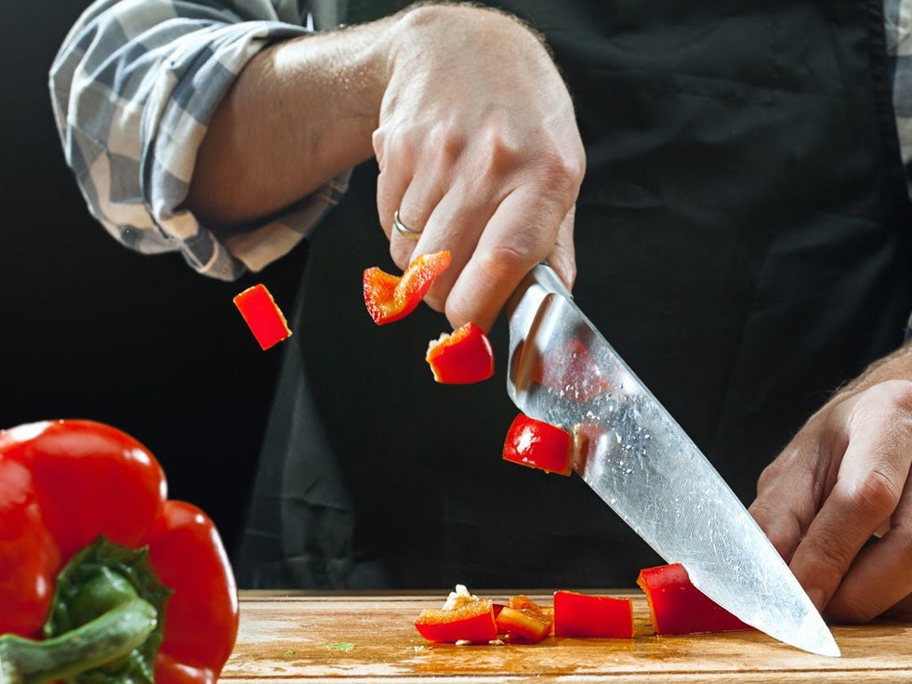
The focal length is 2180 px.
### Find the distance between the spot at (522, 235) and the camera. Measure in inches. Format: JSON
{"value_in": 37.9}

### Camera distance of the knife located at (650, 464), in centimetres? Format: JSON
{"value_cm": 94.4}

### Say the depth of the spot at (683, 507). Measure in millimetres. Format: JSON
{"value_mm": 928}

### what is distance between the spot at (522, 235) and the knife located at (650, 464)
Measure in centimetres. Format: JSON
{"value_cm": 11.6}

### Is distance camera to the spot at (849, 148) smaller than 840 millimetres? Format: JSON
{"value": false}

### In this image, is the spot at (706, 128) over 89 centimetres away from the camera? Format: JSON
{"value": true}

